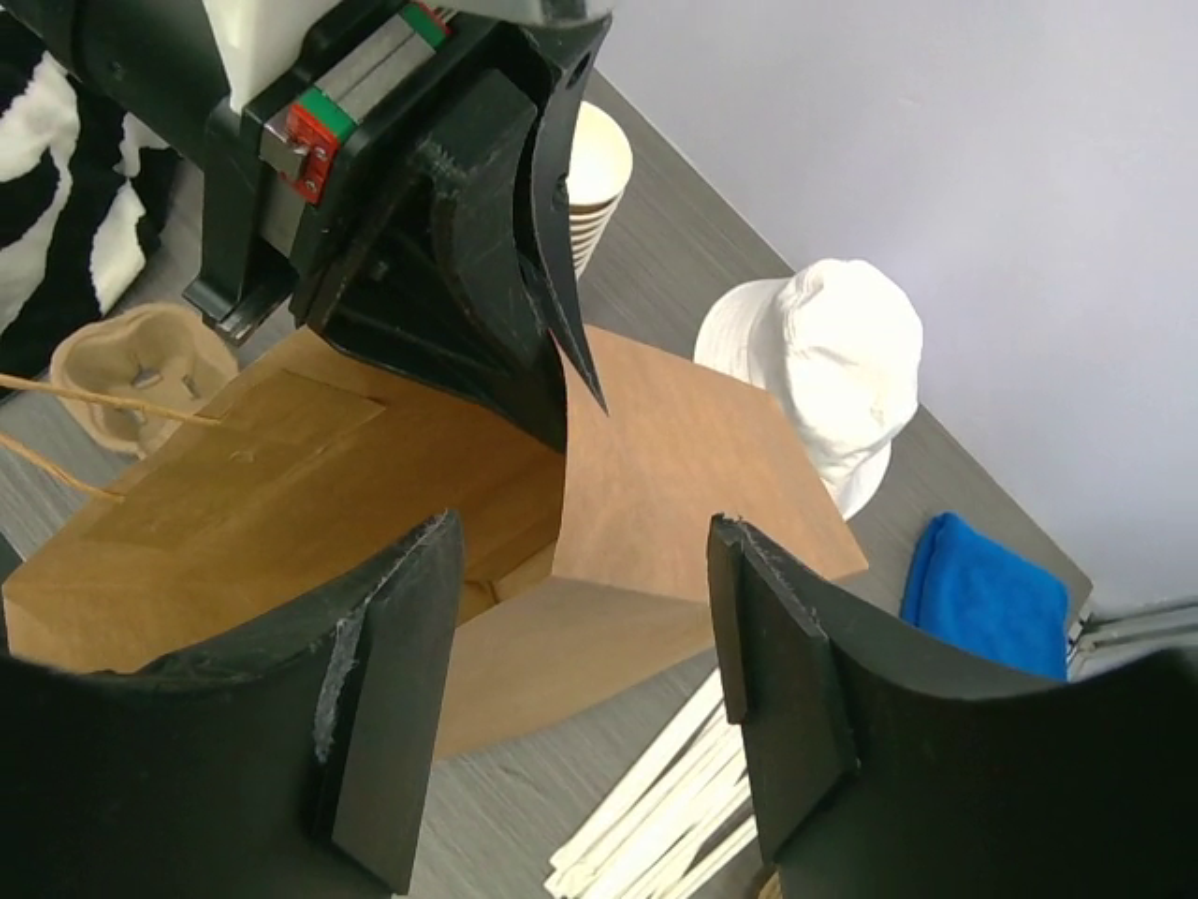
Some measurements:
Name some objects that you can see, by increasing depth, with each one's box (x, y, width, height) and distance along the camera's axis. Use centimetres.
black white striped cloth: [0, 9, 178, 367]; 51.4 cm
white wooden stick: [584, 732, 157, 167]; 52.7 cm
white wooden stick: [661, 818, 95, 81]; 53.5 cm
white wooden stick: [623, 757, 124, 142]; 53.6 cm
white wooden stick: [547, 710, 179, 187]; 54.1 cm
white wooden stick: [550, 671, 173, 198]; 57.4 cm
white bucket hat: [694, 260, 229, 259]; 60.2 cm
blue folded cloth: [902, 513, 167, 167]; 65.5 cm

